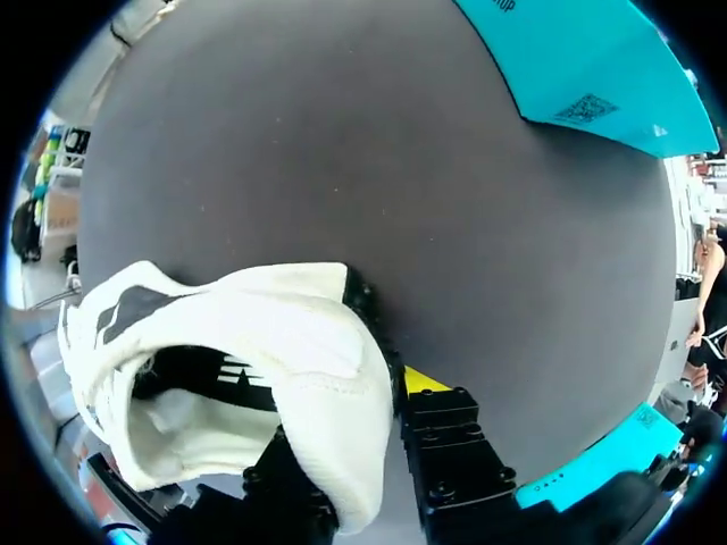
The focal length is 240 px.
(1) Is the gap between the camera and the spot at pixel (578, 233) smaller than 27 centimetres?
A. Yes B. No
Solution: A
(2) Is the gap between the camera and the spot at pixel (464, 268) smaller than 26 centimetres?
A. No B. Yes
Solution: B
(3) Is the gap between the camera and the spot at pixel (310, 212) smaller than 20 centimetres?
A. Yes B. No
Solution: A
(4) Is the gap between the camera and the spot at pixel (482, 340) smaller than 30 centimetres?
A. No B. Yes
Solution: B
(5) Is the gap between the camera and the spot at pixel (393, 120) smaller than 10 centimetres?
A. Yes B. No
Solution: B
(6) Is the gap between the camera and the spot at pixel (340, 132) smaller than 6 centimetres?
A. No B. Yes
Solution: A
